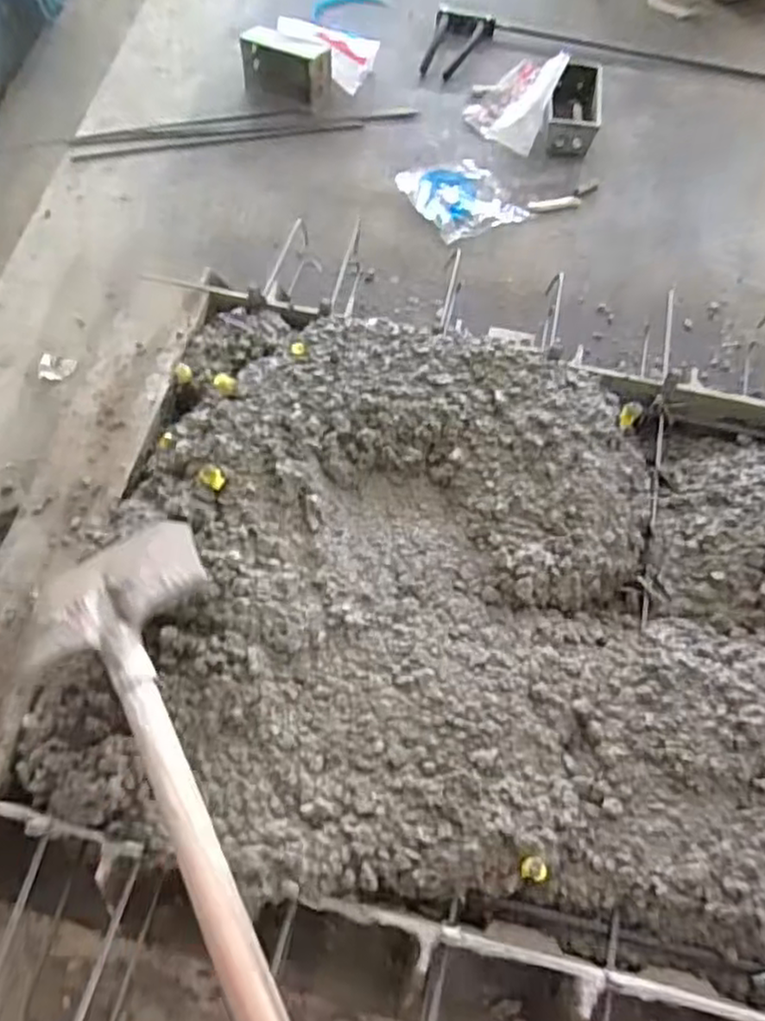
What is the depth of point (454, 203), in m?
1.537
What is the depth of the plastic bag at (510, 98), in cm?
164.1
